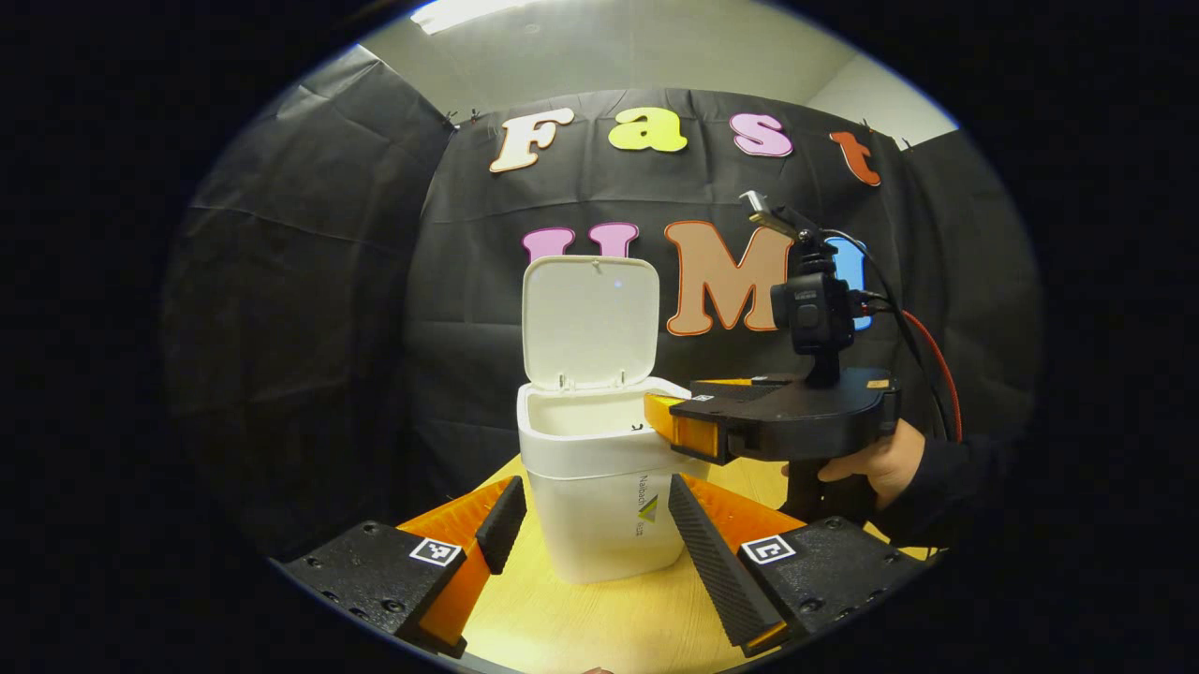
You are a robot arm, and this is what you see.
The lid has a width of 18.8 centimetres.
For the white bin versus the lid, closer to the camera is the white bin.
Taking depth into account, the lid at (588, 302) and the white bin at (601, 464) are 24.1 centimetres apart.
